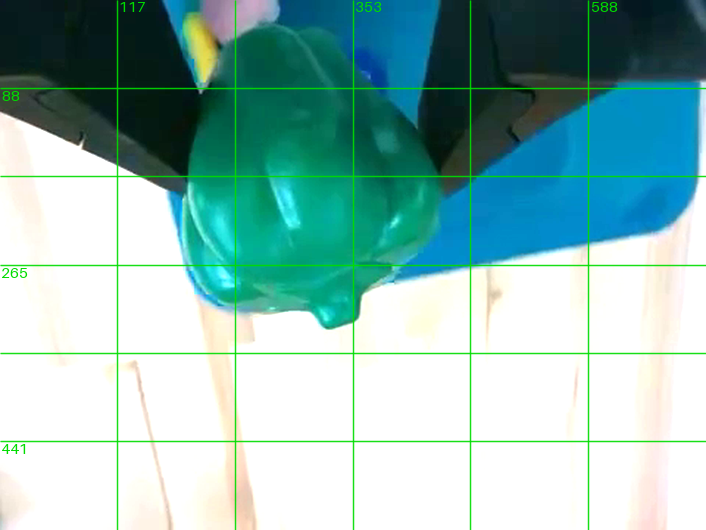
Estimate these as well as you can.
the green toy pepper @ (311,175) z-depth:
7.3 centimeters
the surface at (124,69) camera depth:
7.1 centimeters
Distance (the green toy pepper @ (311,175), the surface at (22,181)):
19.8 centimeters
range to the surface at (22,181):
21.0 centimeters
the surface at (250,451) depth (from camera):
25.1 centimeters
